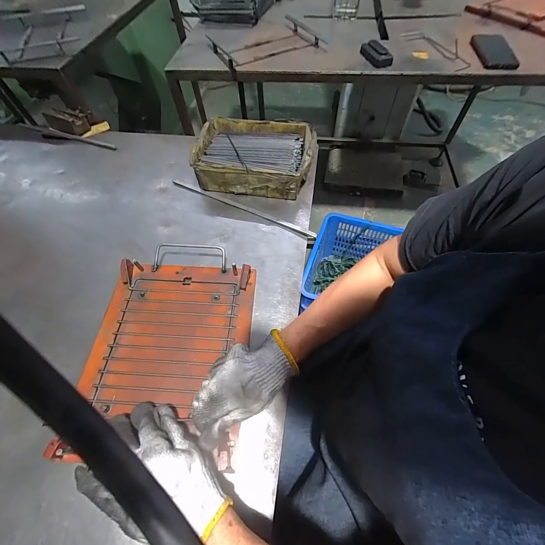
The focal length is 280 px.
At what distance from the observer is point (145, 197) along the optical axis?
0.632 metres

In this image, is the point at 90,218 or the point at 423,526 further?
the point at 90,218

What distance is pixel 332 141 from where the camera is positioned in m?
1.645

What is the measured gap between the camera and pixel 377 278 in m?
0.370

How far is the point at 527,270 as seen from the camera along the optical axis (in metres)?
0.182

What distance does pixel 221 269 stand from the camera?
19.99 inches

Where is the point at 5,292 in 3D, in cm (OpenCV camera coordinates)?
(-49.5, 3.7, 51.1)

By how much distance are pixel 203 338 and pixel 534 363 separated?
39.3cm

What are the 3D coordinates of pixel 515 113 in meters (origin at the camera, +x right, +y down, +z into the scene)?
(1.520, -0.998, 1.732)

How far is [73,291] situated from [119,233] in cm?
14.4

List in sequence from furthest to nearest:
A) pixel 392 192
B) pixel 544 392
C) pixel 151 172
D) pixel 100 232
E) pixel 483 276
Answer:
pixel 392 192
pixel 151 172
pixel 100 232
pixel 483 276
pixel 544 392

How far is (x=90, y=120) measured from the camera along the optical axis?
31.71 inches

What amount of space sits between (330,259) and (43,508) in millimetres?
1169

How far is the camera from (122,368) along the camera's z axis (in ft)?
1.389

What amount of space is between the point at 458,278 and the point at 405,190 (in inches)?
57.80

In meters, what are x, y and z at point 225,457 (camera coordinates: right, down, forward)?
(-0.060, 0.234, 0.349)

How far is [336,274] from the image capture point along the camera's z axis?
126.3 centimetres

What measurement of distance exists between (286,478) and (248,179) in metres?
0.595

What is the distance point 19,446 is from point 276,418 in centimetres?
35.0

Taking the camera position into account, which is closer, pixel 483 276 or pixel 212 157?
pixel 483 276

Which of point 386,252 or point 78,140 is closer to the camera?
point 386,252

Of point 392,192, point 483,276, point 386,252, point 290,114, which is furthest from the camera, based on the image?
point 290,114

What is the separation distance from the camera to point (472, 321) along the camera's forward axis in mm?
212
